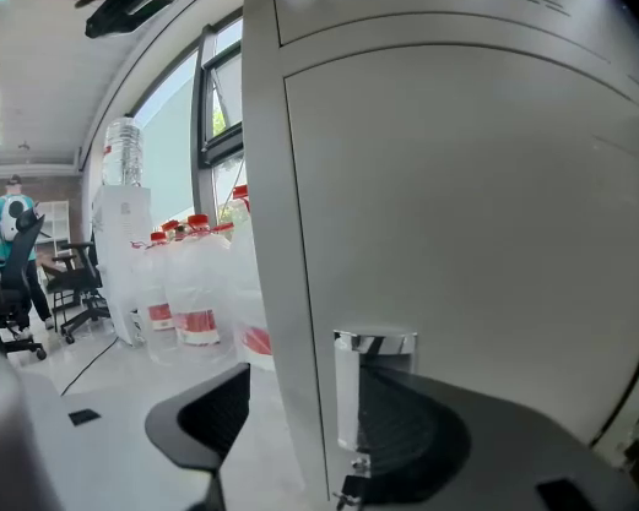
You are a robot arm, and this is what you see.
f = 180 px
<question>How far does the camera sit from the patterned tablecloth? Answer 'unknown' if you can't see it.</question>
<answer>unknown</answer>
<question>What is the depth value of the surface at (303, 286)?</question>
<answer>about 9.5 centimetres</answer>
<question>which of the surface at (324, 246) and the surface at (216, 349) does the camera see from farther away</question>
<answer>the surface at (216, 349)</answer>
